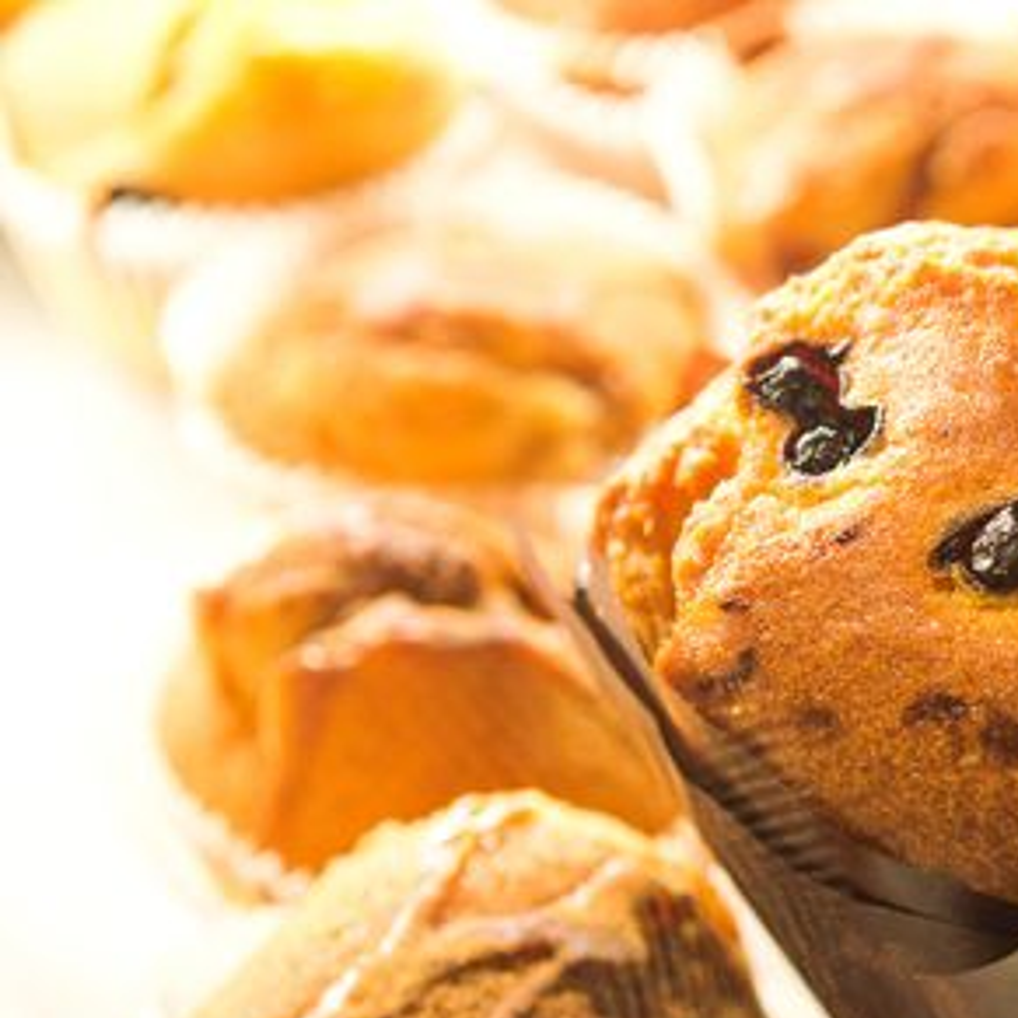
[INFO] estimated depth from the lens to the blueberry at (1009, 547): 14.7 inches
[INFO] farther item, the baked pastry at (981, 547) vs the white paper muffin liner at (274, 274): the white paper muffin liner
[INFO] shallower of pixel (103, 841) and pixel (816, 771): pixel (816, 771)
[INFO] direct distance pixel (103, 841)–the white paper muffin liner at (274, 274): 4.0 inches
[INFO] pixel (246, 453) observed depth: 22.5 inches
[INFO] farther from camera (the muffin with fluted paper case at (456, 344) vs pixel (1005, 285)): the muffin with fluted paper case at (456, 344)
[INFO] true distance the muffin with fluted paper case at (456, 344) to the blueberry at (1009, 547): 7.9 inches
